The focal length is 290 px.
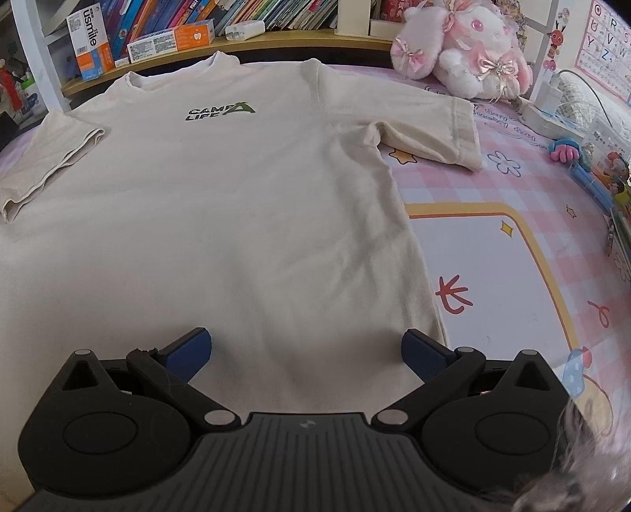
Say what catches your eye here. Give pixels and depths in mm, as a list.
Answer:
- pink checked table cover (513, 189): 225 mm
- cream T-shirt (237, 189): 212 mm
- pink plush rabbit (462, 47): 277 mm

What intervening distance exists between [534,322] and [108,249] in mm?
309

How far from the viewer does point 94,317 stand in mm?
155

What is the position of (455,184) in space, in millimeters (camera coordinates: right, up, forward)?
(129, 66, 223)

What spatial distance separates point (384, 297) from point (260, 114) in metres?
0.224

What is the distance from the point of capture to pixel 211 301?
0.163 metres

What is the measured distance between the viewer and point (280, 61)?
392mm

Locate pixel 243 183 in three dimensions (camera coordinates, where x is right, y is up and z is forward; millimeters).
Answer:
(-46, 59, 215)

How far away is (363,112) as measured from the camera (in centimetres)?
27.7

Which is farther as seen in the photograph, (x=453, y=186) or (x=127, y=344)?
(x=453, y=186)

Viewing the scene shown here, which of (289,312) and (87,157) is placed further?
(87,157)

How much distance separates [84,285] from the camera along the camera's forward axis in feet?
0.548

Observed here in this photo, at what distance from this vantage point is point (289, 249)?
18.2 centimetres

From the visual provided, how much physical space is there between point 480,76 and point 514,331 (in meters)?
0.349

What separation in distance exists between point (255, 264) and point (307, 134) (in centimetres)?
14.2

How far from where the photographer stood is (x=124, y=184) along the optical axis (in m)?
0.222

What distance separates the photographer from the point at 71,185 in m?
0.229

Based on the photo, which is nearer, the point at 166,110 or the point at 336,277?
the point at 336,277
